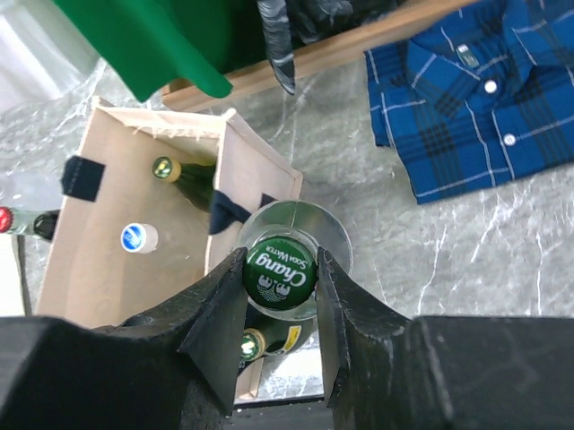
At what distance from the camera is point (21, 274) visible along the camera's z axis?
2.137 feet

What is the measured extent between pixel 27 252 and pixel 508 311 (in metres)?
0.805

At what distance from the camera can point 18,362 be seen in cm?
3.1

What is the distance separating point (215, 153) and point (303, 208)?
0.272 metres

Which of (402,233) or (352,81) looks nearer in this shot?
(402,233)

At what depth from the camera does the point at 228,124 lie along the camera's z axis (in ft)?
0.961

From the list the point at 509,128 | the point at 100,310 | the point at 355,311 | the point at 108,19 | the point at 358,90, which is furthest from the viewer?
the point at 358,90

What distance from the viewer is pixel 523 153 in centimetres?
43.8

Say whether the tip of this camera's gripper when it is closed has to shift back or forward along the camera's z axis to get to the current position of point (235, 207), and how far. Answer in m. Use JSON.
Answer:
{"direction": "forward", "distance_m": 0.146}

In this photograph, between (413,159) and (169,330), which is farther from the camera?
(413,159)

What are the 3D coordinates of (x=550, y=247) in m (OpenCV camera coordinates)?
(0.324, 0.044, 0.441)

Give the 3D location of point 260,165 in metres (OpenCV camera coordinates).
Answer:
(-0.036, -0.051, 0.380)

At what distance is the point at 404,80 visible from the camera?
19.61 inches

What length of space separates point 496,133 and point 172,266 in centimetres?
43.3

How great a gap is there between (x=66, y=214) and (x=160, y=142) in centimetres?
13.4

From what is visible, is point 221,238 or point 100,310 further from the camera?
point 100,310

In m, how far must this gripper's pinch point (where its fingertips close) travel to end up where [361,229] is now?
0.370

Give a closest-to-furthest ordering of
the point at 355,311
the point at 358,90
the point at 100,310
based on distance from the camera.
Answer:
the point at 355,311 → the point at 100,310 → the point at 358,90

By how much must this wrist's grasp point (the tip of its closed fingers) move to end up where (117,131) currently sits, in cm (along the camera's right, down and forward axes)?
(-17.1, -10.1, 20.3)

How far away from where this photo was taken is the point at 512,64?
436 mm

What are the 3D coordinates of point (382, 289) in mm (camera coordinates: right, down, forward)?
(122, 106, 486)

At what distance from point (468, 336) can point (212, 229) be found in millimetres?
253

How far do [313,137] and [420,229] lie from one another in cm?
20.8

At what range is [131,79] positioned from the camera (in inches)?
15.89

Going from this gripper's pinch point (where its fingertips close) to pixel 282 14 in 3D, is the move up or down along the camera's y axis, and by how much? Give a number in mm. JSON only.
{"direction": "up", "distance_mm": 228}

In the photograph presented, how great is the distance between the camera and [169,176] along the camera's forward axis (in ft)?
1.261

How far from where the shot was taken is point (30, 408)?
29 mm
